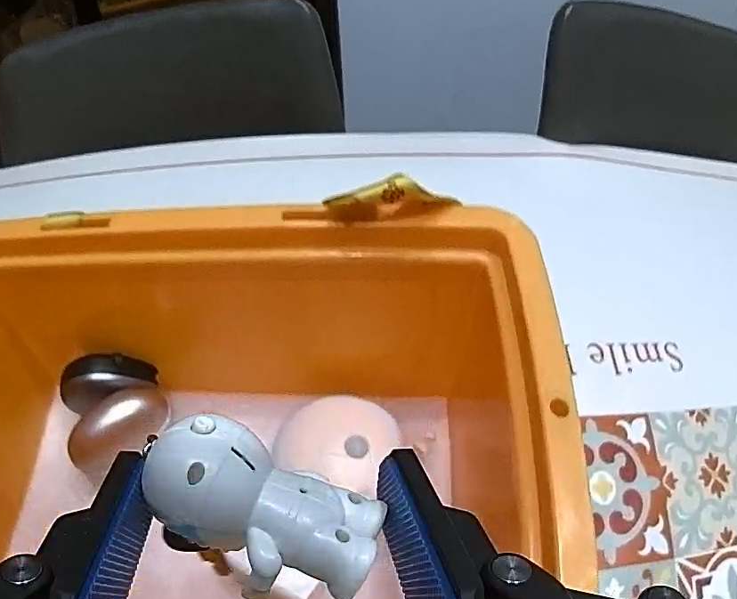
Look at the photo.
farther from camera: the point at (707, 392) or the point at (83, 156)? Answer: point at (83, 156)
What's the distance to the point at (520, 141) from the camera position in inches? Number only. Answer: 20.5
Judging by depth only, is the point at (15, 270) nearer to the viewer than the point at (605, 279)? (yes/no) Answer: yes
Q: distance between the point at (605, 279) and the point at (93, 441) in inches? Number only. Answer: 15.0
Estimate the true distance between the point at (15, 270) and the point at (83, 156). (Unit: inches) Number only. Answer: 13.1
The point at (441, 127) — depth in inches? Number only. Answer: 37.5
